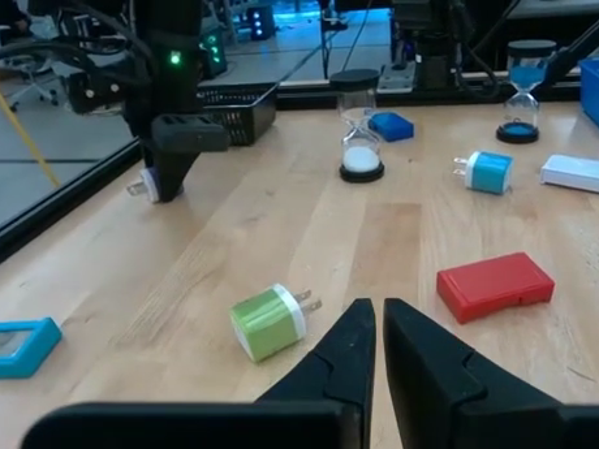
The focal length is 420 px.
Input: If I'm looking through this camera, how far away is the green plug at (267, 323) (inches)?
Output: Estimated at 9.0 in.
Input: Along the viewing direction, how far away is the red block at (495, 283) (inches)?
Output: It's roughly 10.0 in from the lens.
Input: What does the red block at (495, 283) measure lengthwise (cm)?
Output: That's around 6.4 cm.
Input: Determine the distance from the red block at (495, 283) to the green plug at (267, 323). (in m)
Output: Estimated: 0.137 m.
